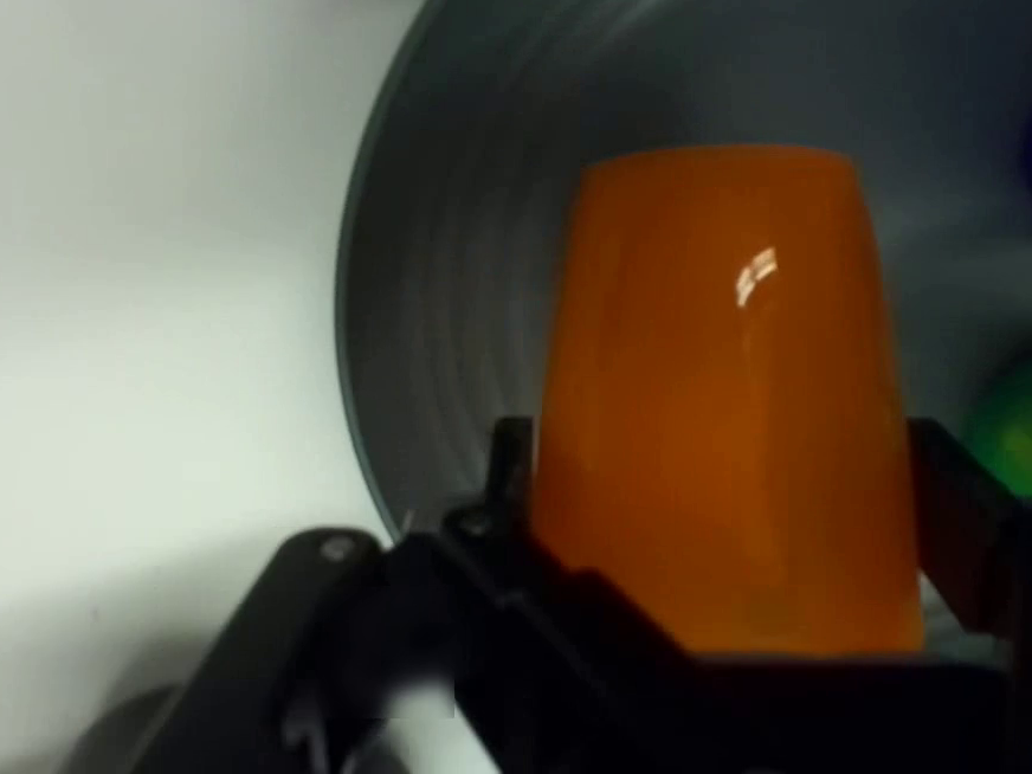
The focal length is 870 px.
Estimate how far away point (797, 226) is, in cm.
14.6
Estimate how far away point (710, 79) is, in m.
0.198
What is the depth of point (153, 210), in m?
0.206
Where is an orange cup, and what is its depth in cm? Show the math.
Location: (723, 482)
Opposite edges: (541, 412), (897, 394)
Span in pixels = sqrt((897 - 541)^2 + (412 - 394)^2) = 356 px
Physical span: about 6.1 cm
Depth = focal length * physical span / span in pixels = 870 * 6.1 / 356 = 14.9 cm
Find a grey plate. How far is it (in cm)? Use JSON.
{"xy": [859, 38], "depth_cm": 19.7}
